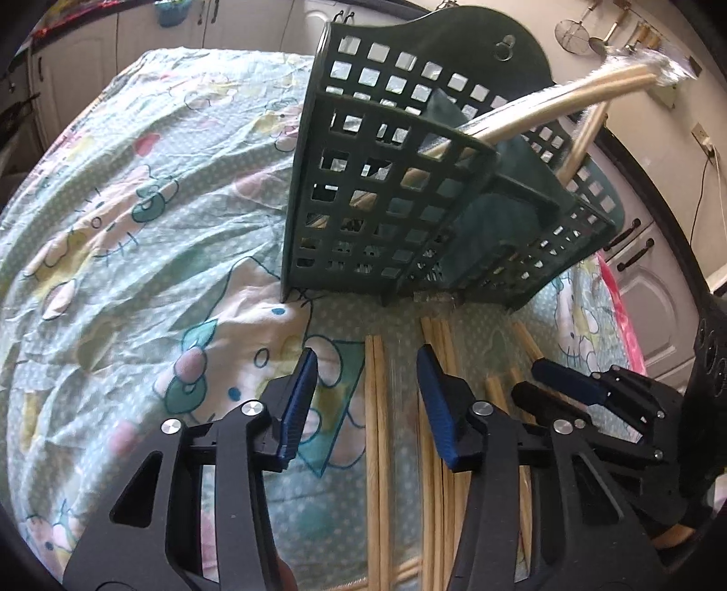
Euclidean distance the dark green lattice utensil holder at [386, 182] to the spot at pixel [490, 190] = 39 millimeters
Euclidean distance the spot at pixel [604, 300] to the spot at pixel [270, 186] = 413 millimeters
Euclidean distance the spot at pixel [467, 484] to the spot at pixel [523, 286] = 132 millimeters
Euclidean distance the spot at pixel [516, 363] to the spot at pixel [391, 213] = 144 millimeters
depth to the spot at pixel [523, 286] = 172 millimeters
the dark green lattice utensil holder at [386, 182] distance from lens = 90 millimeters
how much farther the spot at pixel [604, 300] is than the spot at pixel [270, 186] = 101 millimeters
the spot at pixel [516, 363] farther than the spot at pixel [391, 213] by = 68 millimeters
